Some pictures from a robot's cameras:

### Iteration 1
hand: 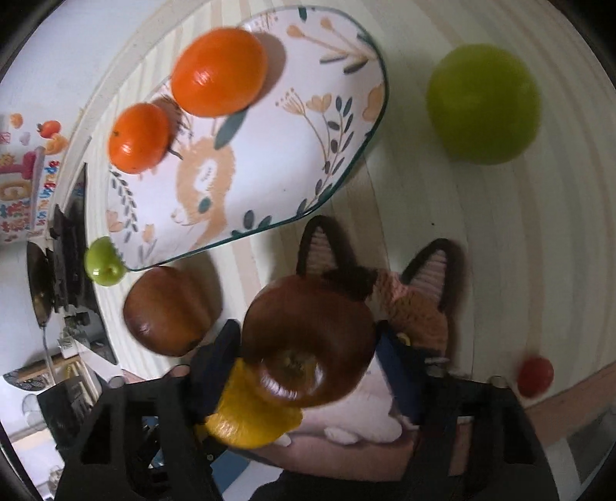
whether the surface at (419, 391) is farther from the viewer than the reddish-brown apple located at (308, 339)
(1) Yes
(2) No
2

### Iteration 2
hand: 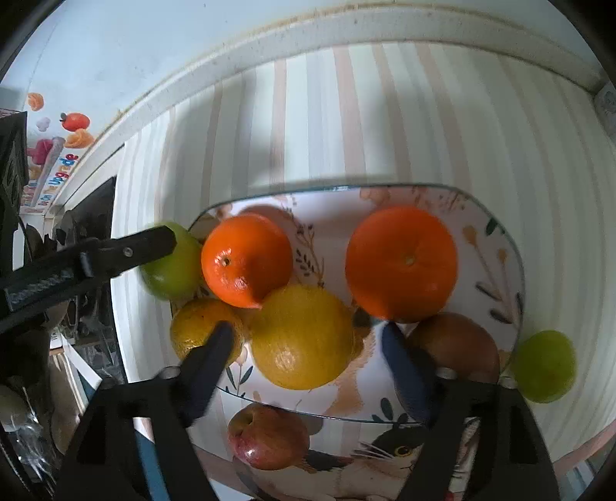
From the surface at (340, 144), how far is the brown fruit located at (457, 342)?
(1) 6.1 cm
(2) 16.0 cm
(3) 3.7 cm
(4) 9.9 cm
2
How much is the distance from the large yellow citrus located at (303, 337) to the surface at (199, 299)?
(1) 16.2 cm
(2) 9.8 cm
2
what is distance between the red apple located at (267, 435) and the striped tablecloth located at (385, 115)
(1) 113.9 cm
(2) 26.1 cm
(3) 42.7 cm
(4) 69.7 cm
2
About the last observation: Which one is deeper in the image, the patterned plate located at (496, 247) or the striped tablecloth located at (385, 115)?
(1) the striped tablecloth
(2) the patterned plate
1
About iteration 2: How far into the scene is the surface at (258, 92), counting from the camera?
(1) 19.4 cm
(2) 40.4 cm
1

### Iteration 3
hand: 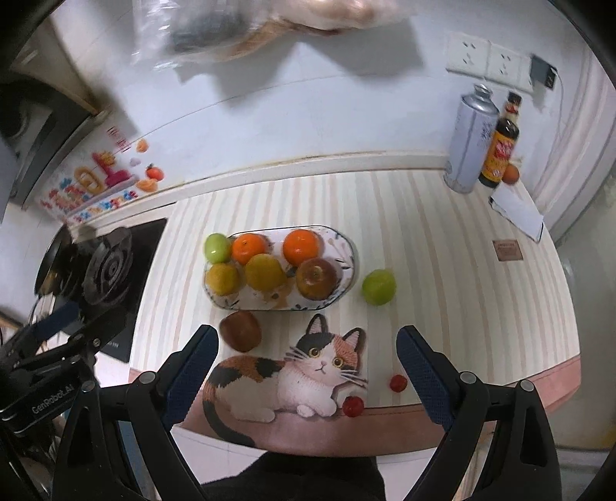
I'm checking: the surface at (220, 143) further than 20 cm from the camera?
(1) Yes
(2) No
1
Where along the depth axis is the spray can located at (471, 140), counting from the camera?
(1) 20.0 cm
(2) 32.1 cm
2
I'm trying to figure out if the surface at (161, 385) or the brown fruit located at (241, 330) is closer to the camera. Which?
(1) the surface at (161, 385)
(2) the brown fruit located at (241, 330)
1
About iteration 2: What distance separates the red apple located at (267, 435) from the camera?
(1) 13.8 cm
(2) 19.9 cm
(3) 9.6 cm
1

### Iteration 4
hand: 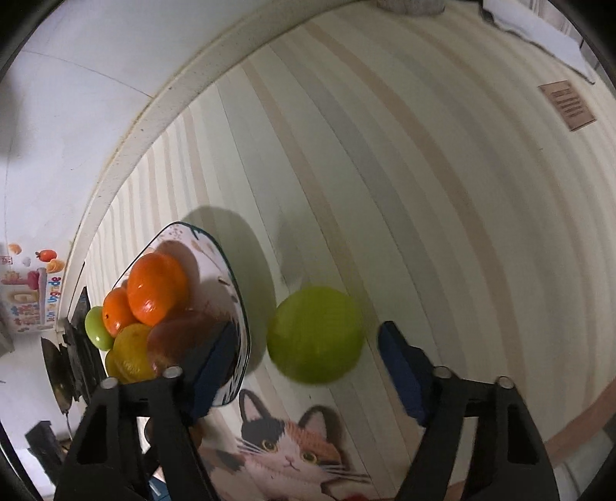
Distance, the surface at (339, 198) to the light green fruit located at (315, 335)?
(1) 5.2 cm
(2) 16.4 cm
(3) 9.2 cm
3
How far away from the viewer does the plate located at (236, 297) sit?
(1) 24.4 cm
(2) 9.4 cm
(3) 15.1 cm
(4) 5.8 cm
3
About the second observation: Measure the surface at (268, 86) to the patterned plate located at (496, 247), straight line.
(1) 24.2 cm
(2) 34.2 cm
1
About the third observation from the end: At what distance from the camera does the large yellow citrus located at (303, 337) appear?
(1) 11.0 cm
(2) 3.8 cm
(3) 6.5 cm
1
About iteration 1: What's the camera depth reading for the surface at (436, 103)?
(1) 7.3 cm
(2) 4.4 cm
1
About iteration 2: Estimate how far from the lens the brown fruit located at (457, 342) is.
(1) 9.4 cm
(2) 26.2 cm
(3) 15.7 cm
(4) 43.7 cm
1
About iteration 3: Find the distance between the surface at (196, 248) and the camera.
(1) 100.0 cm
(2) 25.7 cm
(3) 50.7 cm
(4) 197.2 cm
3
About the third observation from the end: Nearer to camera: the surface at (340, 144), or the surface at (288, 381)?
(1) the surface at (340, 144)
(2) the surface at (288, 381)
2
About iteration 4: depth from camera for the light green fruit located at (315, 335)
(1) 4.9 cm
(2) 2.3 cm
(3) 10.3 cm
3
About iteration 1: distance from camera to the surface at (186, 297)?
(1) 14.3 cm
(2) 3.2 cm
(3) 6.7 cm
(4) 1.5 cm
1
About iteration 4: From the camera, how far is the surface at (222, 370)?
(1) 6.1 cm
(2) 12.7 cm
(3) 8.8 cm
3
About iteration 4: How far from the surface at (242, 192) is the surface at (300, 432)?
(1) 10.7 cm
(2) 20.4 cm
2
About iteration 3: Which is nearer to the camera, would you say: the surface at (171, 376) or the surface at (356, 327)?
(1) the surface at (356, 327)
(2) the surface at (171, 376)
2
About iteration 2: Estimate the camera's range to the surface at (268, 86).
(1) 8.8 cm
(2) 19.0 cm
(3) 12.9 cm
2
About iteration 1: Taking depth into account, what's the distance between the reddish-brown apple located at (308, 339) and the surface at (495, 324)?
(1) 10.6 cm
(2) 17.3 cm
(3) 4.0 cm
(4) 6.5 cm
1
